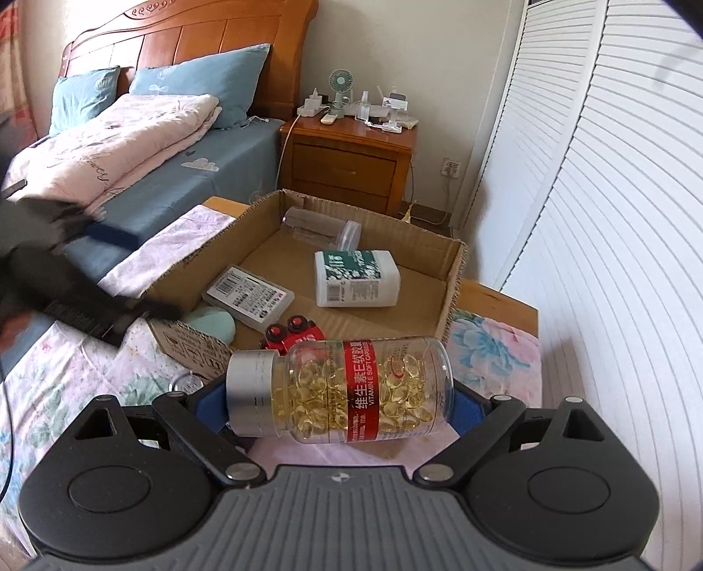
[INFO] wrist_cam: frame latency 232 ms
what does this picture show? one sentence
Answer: A gripper in a bedroom holds a bottle of yellow capsules near an open cardboard box of small items.
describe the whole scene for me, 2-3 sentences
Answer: A gripper holds a clear bottle of yellow softgels in front of an open cardboard box on a table with a floral cloth. The box has a few items in it, including a white bottle with a green label and a clear plastic container. Behind it are a bed with blue-green pillows, a wooden nightstand and white louvered doors.
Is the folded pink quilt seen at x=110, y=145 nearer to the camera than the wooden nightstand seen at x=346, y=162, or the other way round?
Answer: The folded pink quilt.
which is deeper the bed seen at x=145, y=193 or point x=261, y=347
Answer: The bed seen at x=145, y=193.
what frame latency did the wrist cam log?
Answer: The wrist cam logged a frame latency of 232 ms.
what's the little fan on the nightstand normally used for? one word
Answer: Cooling
